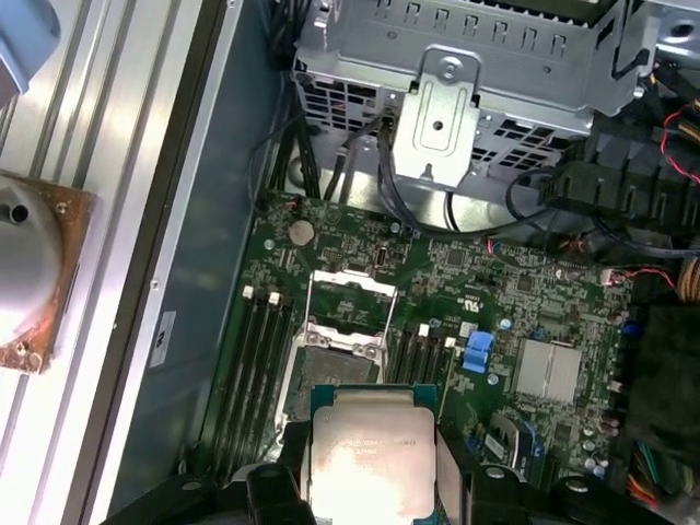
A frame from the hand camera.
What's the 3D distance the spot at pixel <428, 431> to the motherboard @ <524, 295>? 22.4 centimeters
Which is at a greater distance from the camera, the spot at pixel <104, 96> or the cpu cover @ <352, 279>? The spot at pixel <104, 96>
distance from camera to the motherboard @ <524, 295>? 34.1 centimeters
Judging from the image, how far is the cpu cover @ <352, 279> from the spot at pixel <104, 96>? 28.3 centimeters
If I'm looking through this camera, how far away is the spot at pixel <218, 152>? 23.1 centimeters
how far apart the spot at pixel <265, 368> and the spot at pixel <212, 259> 10.4 centimeters
